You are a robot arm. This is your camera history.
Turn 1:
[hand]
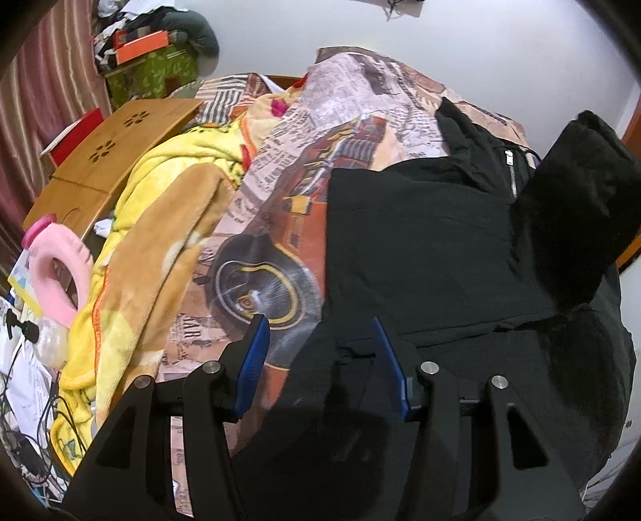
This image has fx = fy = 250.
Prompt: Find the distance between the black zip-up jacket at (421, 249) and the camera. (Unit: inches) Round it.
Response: 9 inches

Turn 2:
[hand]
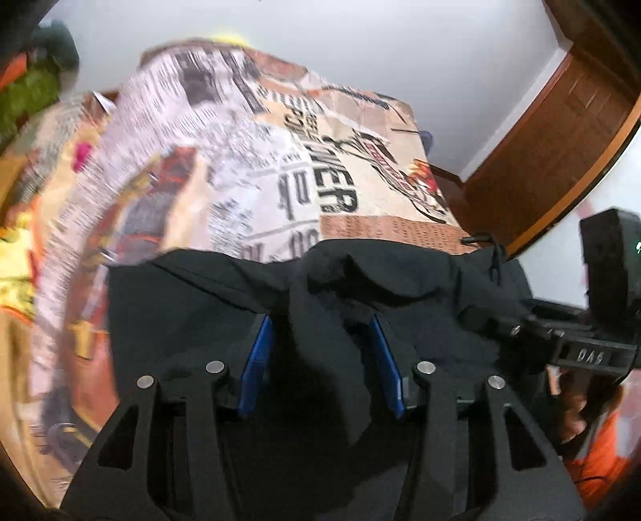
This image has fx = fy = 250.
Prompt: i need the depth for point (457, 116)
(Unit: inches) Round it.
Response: 55 inches

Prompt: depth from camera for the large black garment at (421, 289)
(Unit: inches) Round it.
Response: 6 inches

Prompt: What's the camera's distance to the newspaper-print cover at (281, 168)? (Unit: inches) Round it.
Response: 10 inches

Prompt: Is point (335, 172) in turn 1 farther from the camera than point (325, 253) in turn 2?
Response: yes

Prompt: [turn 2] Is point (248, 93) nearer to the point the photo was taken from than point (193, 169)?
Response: no

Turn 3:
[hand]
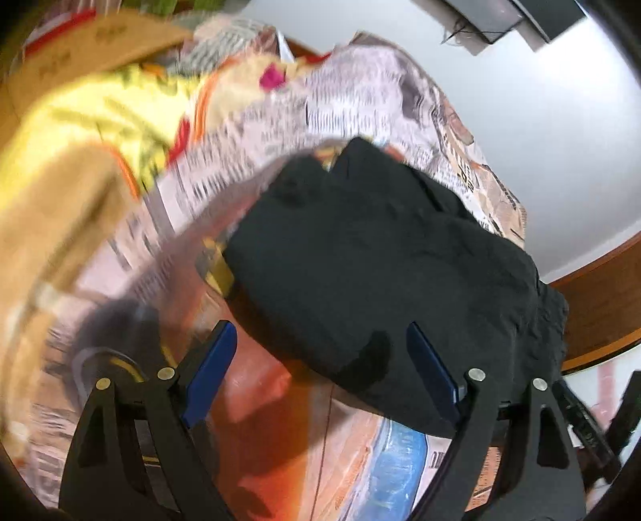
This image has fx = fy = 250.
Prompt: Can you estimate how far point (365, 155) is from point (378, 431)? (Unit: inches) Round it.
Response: 10 inches

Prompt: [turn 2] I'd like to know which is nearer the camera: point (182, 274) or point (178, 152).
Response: point (182, 274)

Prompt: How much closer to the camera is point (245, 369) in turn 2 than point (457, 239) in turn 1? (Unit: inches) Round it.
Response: 6 inches

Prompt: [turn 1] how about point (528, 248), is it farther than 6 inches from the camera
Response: yes

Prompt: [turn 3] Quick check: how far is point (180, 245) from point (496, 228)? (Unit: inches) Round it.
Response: 25 inches

